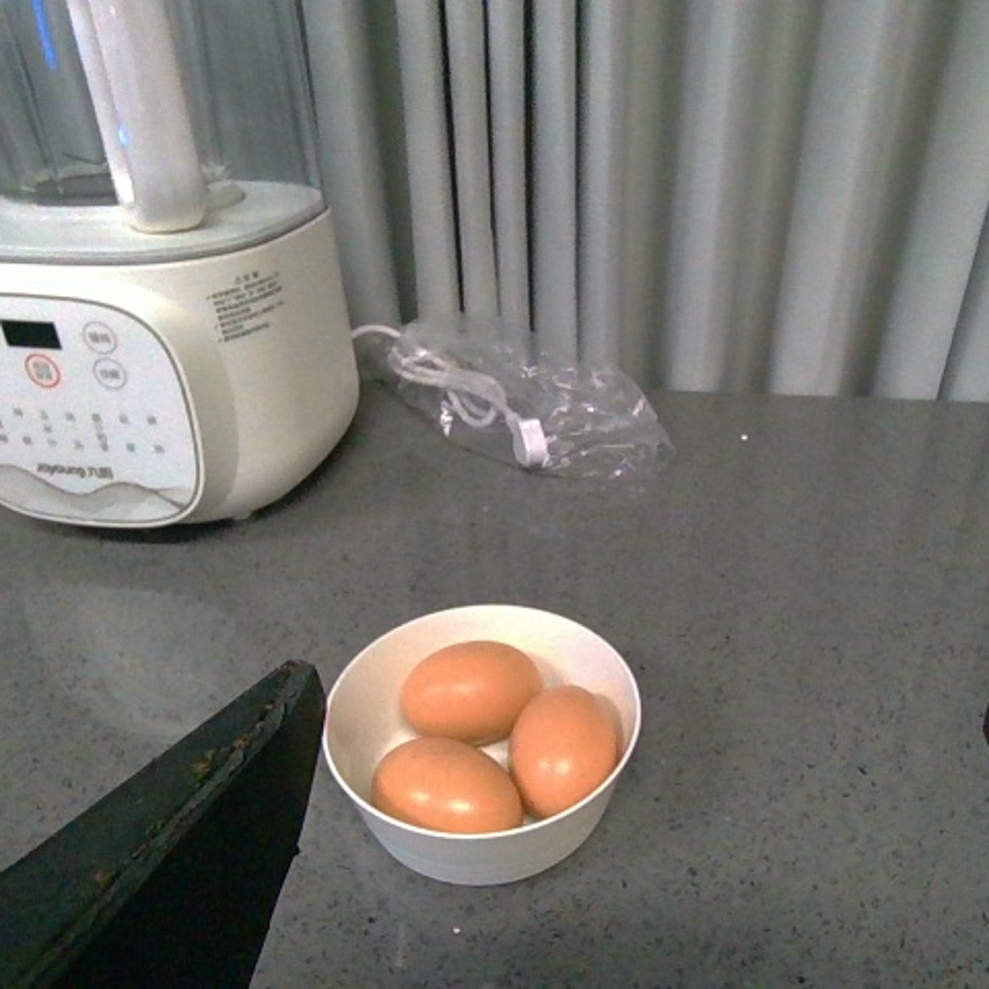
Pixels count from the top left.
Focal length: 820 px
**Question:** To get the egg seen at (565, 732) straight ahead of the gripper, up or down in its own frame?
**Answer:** Down

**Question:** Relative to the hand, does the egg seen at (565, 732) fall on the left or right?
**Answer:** Left

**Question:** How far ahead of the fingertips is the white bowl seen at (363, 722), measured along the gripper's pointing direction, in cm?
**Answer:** 16.4 centimeters

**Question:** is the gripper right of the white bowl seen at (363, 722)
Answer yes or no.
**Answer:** Yes

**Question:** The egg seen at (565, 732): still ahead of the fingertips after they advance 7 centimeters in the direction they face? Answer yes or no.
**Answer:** Yes

